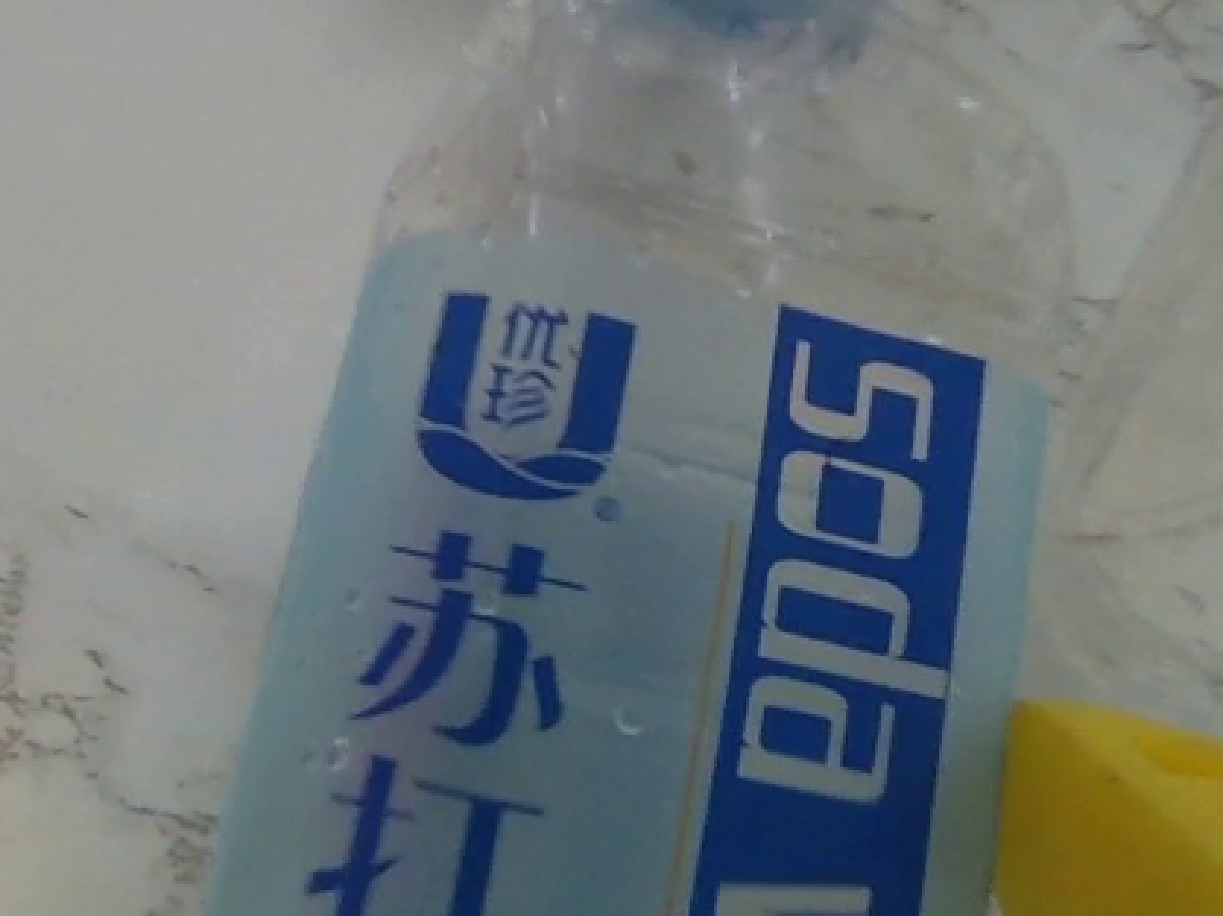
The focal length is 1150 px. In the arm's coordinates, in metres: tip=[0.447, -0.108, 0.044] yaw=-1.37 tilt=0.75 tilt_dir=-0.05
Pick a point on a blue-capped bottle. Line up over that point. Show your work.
Blue-capped bottle: at (615, 800)
Where the gripper would land: (469, 755)
Gap right in the image ≈ 0.004 m
Gap up in the image ≈ -0.001 m
Image right, in the arm's axes = (cos(yaw), sin(yaw)) = (cos(-1.37), sin(-1.37)) = (0.199, -0.980)
Image up, in the arm's axes = (-sin(yaw), cos(yaw)) = (0.980, 0.199)
Move = gap right * image right + gap up * image up = 0.004 * (0.199, -0.980) + (-0.001) * (0.980, 0.199) = (0.000, -0.004) m
Goal = tip + move = (0.447, -0.108) + (0.000, -0.004) = (0.447, -0.112) m
Distance to move = sqrt(0.000^2 + (-0.004)^2) = 0.004 m
Lined up before the move (within 0.02 m)? 0.004 < 0.02, so yes
